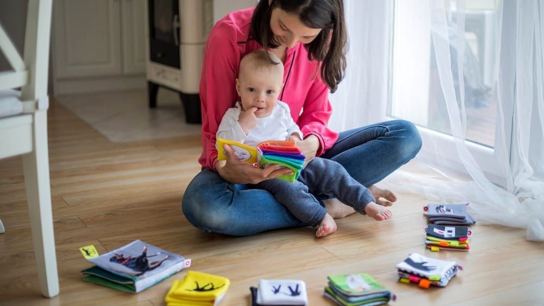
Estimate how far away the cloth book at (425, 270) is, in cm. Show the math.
Edge pixels: (396, 265), (452, 277)
Real span ≈ 14.0 cm
Apparent span = √((452 - 396)² + (277 - 265)²) = 57 px
Focal length ≈ 660 px
Distance from the camera = focal length · real span / apparent span = 660 · 14.0 / 57 = 162.1 cm
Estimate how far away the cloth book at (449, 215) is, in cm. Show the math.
Edge pixels: (423, 214), (470, 214)
Real span ≈ 14.1 cm
Apparent span = 470 - 423 = 47 px
Distance from the camera = focal length · real span / apparent span = 660 · 14.1 / 47 = 198.0 cm
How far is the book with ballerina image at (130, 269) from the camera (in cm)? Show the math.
Edge pixels: (81, 272), (191, 261)
Real span ≈ 26.8 cm
Apparent span = √((191 - 81)² + (272 - 261)²) = 111 px
Distance from the camera = focal length · real span / apparent span = 660 · 26.8 / 111 = 159.4 cm
